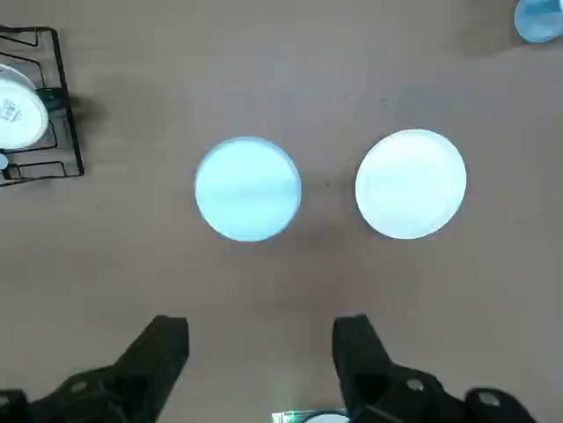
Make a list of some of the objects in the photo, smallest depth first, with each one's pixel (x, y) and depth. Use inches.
white cup: [24, 116], 16.8 in
black wire dish rack: [35, 52], 21.0 in
white plate: [246, 189], 21.9 in
white plate: [411, 183], 22.8 in

